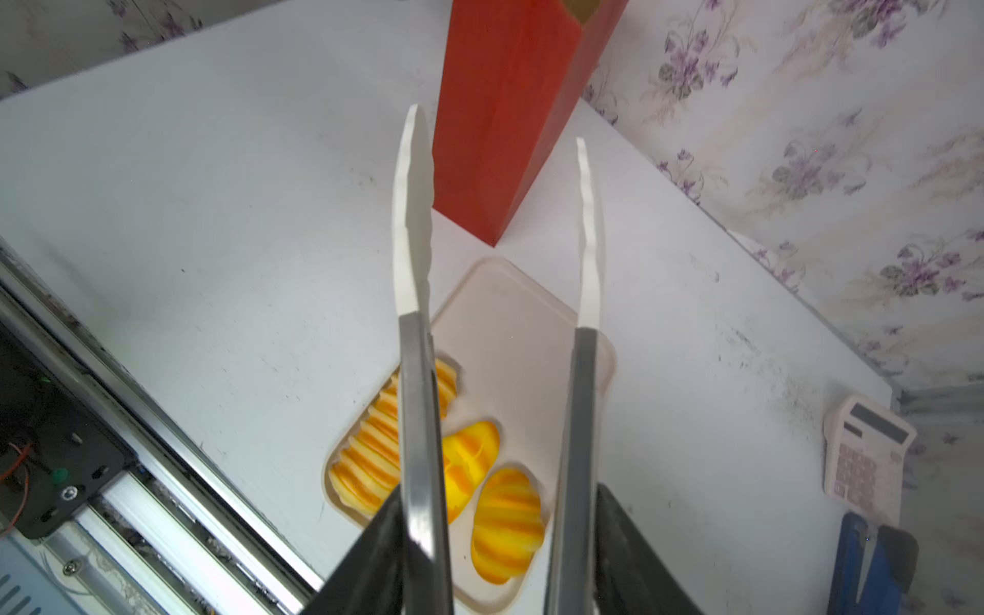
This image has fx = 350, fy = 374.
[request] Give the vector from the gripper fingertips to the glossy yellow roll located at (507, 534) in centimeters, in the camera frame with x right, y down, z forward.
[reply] (1.1, 14.3, 21.8)
